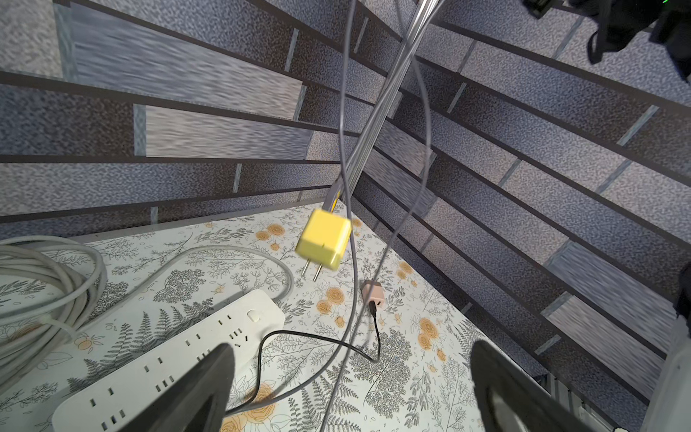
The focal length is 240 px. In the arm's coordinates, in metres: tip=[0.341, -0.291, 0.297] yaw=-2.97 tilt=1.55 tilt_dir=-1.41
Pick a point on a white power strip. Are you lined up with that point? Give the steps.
White power strip: at (167, 366)
Spot straight below the gripper: below the picture
Error right in the picture ≈ -0.124 m
Error up in the picture ≈ 0.106 m
Picture right, in the arm's axes = (cos(yaw), sin(yaw)) = (cos(-2.97), sin(-2.97)) = (-0.985, -0.171)
Picture up, in the arm's axes = (-sin(yaw), cos(yaw)) = (0.171, -0.985)
Move = error right * picture right + error up * picture up = -0.124 * (-0.985, -0.171) + 0.106 * (0.171, -0.985) = (0.140, -0.083) m
Goal = tip + move = (0.341, -0.291) + (0.140, -0.083) = (0.481, -0.374) m
Distance to move = sqrt(0.140^2 + (-0.083)^2) = 0.163 m
Lined up (within 0.02 m)? 0.163 >= 0.02, so no
